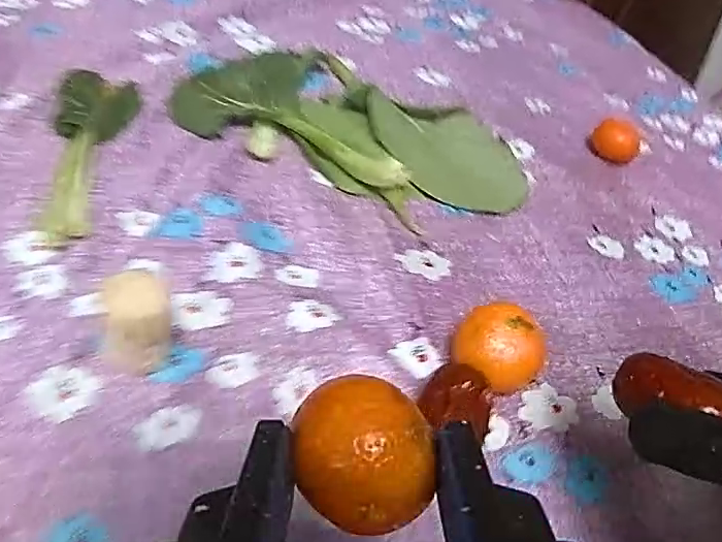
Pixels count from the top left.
In the real world, how long is the beige chunk near (136,298)?
38 millimetres

Find the distance between the beige chunk near (136,298) and the camera.
212 millimetres

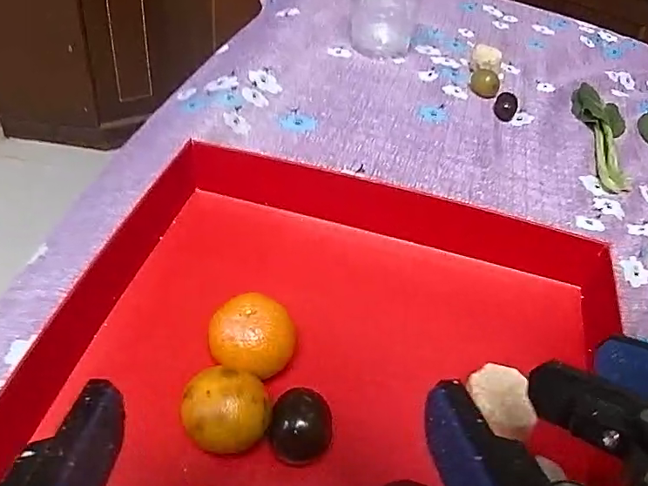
Find the distance between the purple flowered cloth near (289,91) and the camera.
394 millimetres

